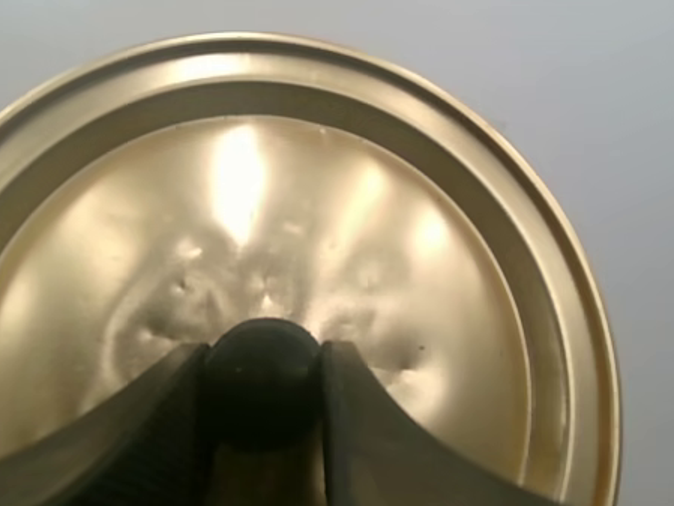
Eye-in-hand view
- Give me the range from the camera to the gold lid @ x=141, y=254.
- 15 cm.
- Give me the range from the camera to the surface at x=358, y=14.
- 38 cm.
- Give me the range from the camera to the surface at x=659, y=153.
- 33 cm.
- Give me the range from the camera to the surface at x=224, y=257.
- 15 cm.
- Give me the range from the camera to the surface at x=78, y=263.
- 15 cm.
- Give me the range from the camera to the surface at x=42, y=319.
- 15 cm.
